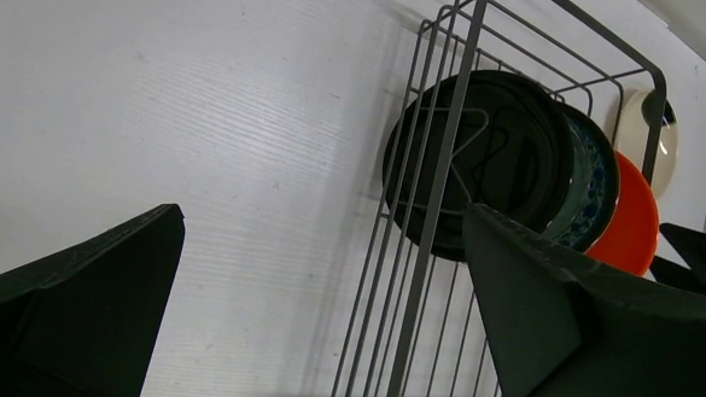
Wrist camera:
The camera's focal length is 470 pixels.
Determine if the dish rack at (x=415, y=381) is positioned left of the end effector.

no

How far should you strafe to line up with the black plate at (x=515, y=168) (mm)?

right by 136 millimeters

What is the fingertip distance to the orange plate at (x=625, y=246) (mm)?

~303 millimeters

